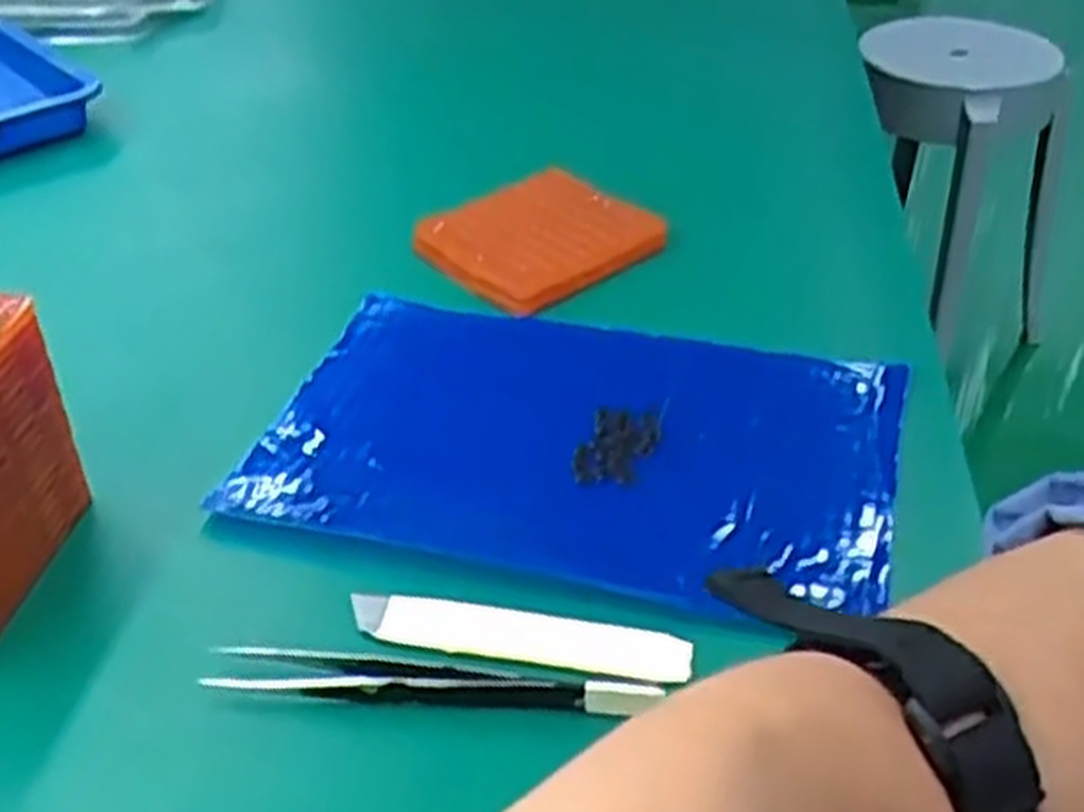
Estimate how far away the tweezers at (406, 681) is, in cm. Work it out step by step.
Edges: (219, 654), (667, 690)
Actual size across the view: about 12.6 cm
Apparent size = sqrt((667 - 219)^2 + (690 - 654)^2) = 449 px
Focal length: about 1140 px
Distance = focal length * actual size / apparent size = 1140 * 12.6 / 449 = 32.0 cm
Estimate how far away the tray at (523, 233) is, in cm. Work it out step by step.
Edges: (413, 248), (666, 224)
Actual size across the view: about 11.6 cm
Apparent size = sqrt((666 - 413)^2 + (248 - 224)^2) = 254 px
Distance = focal length * actual size / apparent size = 1140 * 11.6 / 254 = 52.1 cm
